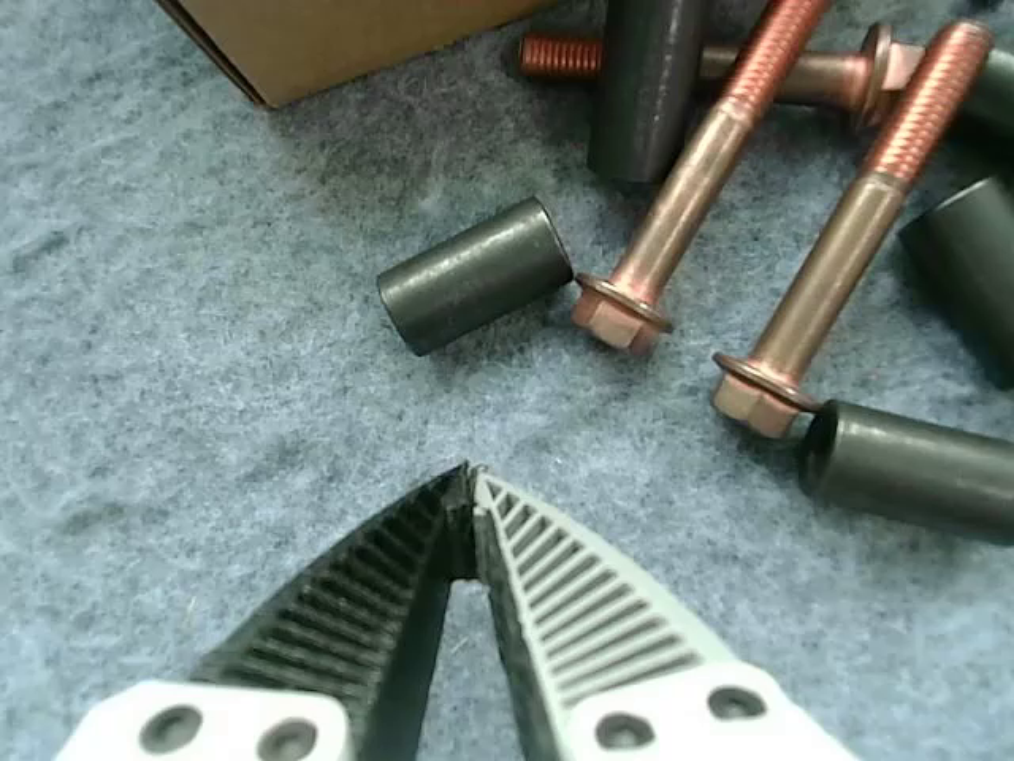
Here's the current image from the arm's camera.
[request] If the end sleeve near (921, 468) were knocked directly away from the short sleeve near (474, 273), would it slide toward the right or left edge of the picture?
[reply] right
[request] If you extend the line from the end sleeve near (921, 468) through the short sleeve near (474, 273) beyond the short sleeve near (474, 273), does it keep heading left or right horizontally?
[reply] left
